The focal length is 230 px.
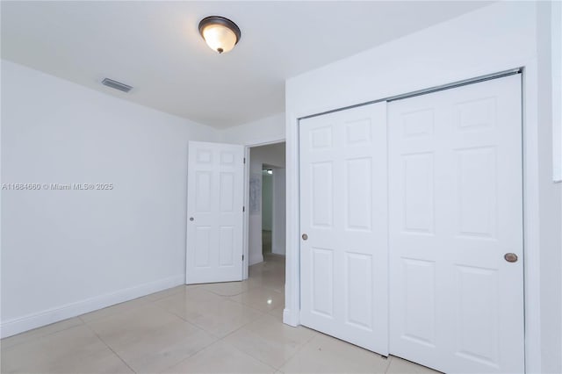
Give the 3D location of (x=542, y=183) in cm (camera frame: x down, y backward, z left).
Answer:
(-2, -136, -154)

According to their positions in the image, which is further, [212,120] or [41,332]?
[212,120]

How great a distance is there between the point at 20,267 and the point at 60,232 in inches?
16.1

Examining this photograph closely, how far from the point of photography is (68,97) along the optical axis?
255 cm

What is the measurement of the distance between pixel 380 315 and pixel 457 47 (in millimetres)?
2129

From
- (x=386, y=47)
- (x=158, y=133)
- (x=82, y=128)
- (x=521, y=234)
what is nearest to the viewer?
(x=521, y=234)

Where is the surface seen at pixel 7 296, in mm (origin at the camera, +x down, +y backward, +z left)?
(1016, -2137, 2543)

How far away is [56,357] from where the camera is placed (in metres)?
1.86

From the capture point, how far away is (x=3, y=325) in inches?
82.5

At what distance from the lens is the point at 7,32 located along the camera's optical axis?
71.5 inches

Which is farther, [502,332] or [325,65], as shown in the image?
[325,65]

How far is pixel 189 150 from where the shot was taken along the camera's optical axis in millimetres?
3631

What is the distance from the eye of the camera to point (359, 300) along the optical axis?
2.00 meters

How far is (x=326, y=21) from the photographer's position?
170cm

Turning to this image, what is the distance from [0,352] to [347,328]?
9.61 ft

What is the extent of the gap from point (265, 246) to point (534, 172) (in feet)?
18.7

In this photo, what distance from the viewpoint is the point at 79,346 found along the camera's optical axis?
2.01m

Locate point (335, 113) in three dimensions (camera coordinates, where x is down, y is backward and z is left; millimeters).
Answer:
(-697, -2186, -514)

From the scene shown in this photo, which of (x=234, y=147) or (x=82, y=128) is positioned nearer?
(x=82, y=128)

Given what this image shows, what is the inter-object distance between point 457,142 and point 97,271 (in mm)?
3861

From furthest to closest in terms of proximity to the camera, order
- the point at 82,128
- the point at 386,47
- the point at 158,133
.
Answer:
the point at 158,133 → the point at 82,128 → the point at 386,47

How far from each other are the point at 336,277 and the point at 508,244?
125cm

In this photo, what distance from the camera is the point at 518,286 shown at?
147 centimetres
